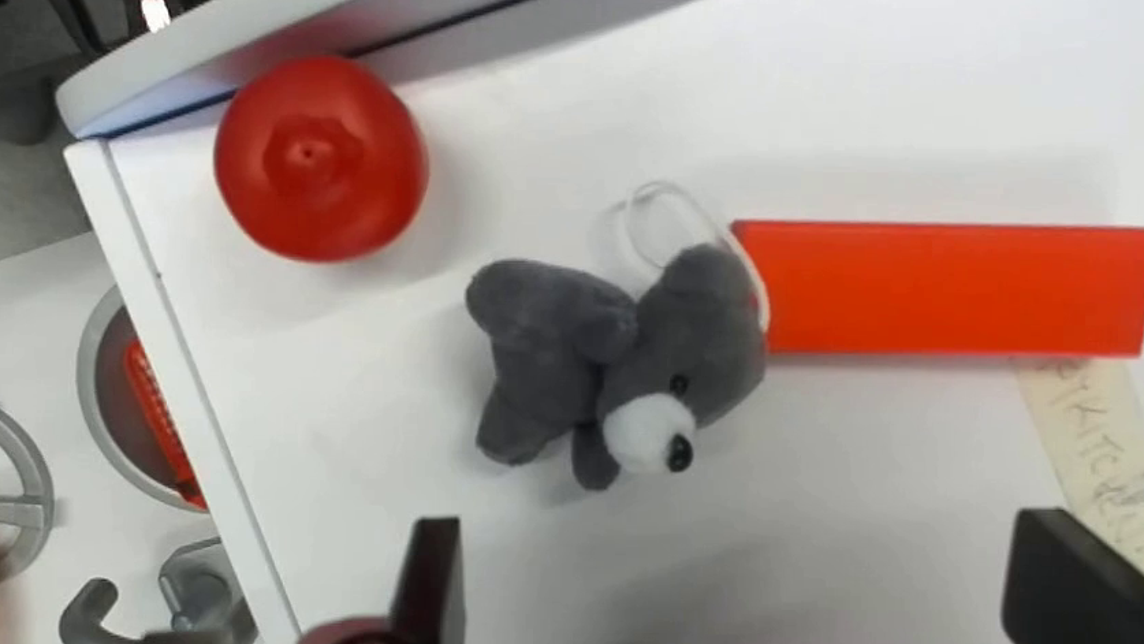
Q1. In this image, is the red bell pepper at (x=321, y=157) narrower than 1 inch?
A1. nope

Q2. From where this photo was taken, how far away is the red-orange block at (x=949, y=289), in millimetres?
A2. It's about 224 millimetres away.

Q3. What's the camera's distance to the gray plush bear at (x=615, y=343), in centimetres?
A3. 20.1 centimetres.

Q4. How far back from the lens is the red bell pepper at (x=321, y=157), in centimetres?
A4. It's roughly 18.5 centimetres from the lens.

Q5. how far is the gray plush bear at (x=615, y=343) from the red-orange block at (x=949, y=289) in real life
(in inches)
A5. I'd say 3.2 inches.

